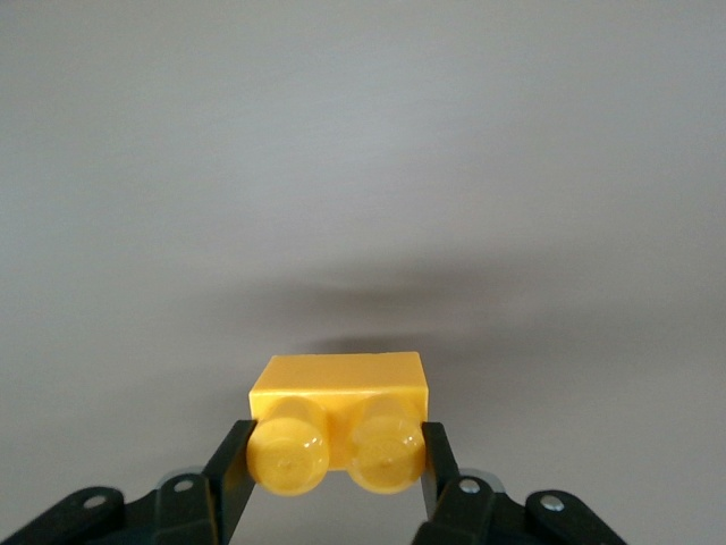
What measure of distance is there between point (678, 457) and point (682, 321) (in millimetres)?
87

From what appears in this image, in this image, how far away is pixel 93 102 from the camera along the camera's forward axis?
237 mm

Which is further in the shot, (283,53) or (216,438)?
(216,438)

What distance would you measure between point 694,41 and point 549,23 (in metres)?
0.079

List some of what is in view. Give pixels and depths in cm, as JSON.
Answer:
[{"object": "block", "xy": [339, 421], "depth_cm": 15.6}]

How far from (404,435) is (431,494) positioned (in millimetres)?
20

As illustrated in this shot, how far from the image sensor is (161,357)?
0.258 m

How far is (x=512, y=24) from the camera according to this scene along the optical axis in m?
0.232

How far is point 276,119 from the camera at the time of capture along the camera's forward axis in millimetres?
239

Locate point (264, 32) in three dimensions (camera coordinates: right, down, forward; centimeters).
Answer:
(-5.4, -13.0, 23.2)

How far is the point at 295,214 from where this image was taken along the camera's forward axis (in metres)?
0.247

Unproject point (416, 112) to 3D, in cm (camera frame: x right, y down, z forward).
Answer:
(2.7, -9.0, 23.9)

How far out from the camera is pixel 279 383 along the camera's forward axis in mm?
162

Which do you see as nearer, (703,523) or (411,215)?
(411,215)

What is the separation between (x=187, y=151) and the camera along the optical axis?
24.1 cm

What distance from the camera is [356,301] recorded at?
255mm

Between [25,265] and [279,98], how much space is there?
0.572 ft

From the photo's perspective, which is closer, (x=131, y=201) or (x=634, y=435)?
(x=131, y=201)
